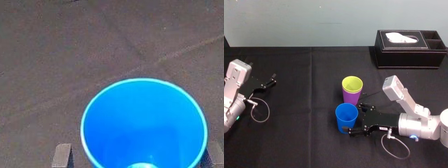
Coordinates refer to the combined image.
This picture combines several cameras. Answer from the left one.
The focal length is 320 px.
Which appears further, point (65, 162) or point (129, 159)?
point (129, 159)

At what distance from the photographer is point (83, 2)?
383 mm

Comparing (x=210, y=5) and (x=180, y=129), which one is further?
(x=210, y=5)

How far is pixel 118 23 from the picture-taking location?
0.352m

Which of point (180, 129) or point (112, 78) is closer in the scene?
point (180, 129)

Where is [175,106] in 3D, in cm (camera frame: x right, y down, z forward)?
(3.7, 1.3, 18.6)

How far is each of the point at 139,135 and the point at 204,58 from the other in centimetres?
13.2

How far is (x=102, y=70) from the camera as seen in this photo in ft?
1.003

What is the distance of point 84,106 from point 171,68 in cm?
9.1

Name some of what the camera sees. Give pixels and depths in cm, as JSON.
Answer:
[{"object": "blue cup", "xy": [142, 142], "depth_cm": 22.0}]

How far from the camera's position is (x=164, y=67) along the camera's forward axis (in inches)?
11.95

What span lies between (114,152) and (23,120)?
9.6 centimetres

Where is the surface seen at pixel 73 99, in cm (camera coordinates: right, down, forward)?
(-3.3, 1.4, 28.4)

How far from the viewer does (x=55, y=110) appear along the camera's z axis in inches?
10.93

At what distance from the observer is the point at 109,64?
0.311m

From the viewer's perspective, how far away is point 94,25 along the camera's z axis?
0.353 meters

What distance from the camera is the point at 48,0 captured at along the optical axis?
39.1 cm

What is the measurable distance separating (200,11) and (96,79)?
154 millimetres
